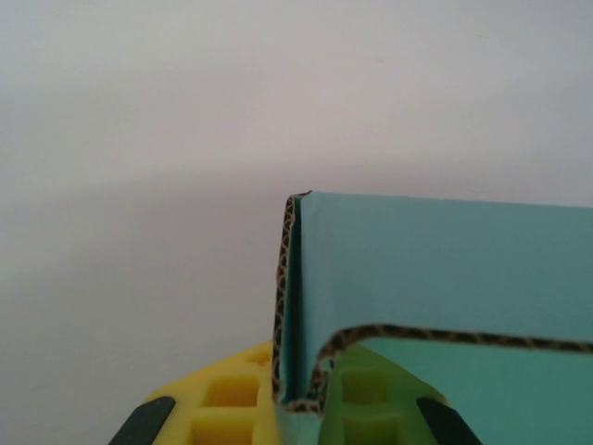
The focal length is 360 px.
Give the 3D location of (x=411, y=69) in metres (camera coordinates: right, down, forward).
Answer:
(0.089, -0.114, 0.270)

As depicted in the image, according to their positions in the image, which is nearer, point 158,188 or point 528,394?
point 528,394

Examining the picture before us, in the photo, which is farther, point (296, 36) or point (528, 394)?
point (296, 36)

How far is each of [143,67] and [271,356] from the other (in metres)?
0.183

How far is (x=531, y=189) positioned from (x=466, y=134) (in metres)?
0.057

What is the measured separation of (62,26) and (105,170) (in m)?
0.098

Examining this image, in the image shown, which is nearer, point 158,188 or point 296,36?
point 158,188

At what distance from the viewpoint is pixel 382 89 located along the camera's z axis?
0.249 m

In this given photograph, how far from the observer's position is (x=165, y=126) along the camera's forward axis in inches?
7.32

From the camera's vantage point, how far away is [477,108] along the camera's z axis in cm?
27.0

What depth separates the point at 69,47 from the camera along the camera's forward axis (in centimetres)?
19.2

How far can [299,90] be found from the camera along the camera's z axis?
22.5 centimetres

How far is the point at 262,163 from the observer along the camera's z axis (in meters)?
0.192

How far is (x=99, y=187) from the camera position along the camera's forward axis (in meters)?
0.161

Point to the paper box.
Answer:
(445, 278)

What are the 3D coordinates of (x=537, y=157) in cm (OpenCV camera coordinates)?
(17.9, -4.8, 26.4)

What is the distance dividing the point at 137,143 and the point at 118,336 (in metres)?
0.092

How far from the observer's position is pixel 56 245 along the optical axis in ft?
0.477
